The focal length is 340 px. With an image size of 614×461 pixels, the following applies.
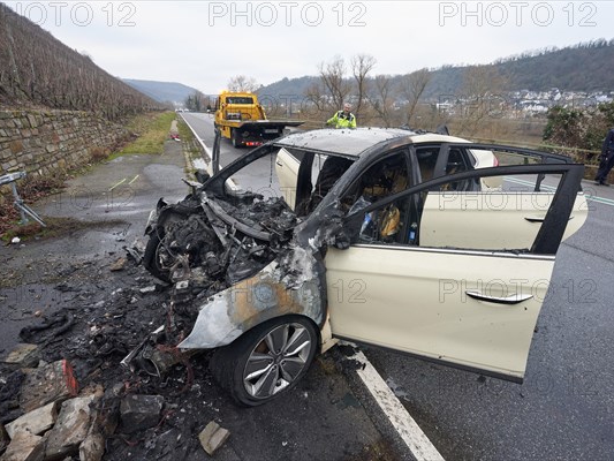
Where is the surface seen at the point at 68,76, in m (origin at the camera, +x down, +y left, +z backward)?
(-6.68, 10.33, -15.27)

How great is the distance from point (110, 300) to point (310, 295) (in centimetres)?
230

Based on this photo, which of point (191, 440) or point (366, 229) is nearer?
point (191, 440)

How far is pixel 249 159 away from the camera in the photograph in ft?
11.4

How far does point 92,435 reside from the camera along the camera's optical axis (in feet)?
6.39

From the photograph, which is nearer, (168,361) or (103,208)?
(168,361)

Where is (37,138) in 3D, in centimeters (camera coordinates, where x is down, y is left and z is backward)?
(-205, 601, -789)

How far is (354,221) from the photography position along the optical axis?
223 centimetres

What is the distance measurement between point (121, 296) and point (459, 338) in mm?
3085

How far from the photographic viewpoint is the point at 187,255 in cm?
275

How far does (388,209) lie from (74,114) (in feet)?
37.6

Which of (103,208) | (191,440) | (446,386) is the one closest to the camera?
(191,440)

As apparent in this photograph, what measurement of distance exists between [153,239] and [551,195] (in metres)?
3.79

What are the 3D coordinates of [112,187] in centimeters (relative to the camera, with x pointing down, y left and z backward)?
(-99, 445, -802)

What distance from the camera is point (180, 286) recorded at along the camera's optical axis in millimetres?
2300

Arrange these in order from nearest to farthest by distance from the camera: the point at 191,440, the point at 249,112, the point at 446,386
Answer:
the point at 191,440 → the point at 446,386 → the point at 249,112

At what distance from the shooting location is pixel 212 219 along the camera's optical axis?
2.88 metres

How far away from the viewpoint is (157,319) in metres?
3.05

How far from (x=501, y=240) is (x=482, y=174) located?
124cm

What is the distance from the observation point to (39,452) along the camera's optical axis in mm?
1869

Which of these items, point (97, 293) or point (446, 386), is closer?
point (446, 386)

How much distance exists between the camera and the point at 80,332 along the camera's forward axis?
9.68 ft

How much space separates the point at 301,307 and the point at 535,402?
1759 millimetres
